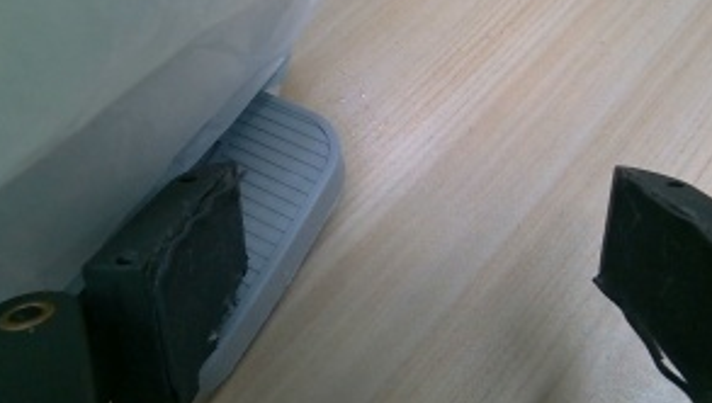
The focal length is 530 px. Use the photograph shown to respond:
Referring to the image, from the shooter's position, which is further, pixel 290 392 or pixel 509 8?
pixel 509 8

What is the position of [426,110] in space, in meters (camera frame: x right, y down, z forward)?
(0.021, -0.027, 0.155)

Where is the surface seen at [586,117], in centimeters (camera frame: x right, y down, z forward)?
(6.7, -2.4, 14.7)

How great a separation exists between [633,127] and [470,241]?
58 mm

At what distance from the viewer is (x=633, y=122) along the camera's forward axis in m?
0.145

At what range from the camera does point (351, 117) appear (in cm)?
15.8

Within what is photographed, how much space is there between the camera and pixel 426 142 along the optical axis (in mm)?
150

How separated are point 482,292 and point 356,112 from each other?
0.064 metres

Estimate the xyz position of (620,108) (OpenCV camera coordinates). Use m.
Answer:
(0.077, -0.027, 0.147)

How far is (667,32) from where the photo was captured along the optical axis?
0.158m

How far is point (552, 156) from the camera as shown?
143 mm

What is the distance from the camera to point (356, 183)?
14.7cm

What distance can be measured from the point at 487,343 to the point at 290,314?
1.91 inches

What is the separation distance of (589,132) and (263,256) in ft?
0.313

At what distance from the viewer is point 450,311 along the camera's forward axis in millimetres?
130

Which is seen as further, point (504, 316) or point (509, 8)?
point (509, 8)

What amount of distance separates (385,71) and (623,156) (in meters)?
0.074

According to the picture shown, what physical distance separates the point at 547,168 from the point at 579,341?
0.046m

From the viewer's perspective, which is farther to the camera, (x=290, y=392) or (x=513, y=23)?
(x=513, y=23)

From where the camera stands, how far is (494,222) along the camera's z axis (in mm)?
137

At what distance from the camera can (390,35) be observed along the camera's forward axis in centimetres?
17.2
